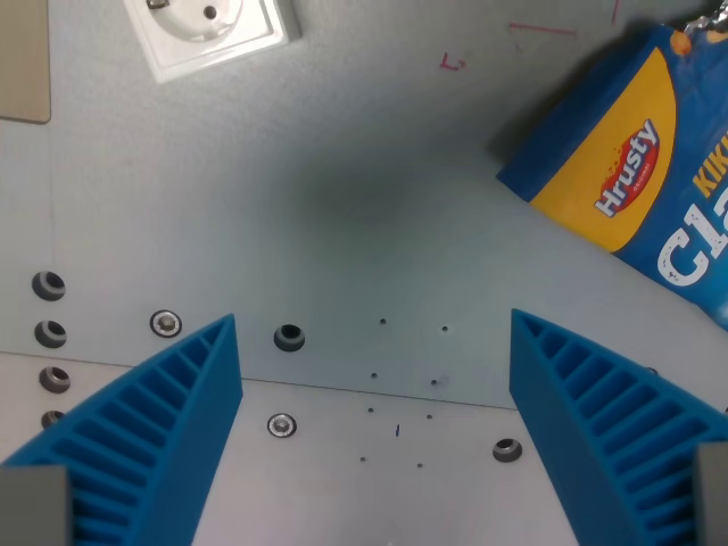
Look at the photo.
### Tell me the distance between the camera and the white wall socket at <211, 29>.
32.2 centimetres

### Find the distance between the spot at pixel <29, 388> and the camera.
41.4 centimetres

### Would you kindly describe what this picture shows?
A gripper with two blue ribbed fingers is above a grey metal surface with holes in it, with a snack bag on the right, part of a white power socket at the top and the edge of a tan item in the upper left corner.

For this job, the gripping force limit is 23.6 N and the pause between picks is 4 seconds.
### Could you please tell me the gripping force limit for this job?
The gripping force limit is 23.6 N.

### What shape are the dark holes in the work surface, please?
The dark holes are round.

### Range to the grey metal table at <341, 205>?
36.9 centimetres

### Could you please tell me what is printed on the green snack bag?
The snack bag is actually blue and yellow, and it has the word "Hrusty" printed on it.

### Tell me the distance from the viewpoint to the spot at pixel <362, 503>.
45.7 centimetres

